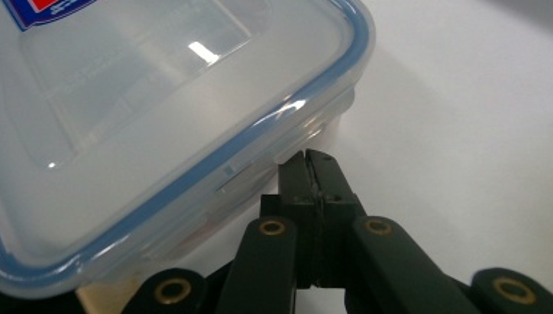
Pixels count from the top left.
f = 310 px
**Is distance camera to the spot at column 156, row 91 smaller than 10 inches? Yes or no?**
yes

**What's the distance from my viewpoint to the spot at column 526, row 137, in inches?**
It's about 5.7 inches away.

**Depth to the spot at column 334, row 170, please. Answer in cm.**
I'd say 9.8 centimeters.

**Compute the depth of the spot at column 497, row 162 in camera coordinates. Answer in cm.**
That's 14.1 centimeters.

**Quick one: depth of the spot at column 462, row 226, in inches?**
It's roughly 5.2 inches from the lens.

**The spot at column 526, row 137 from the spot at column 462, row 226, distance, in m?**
Close to 0.055 meters.

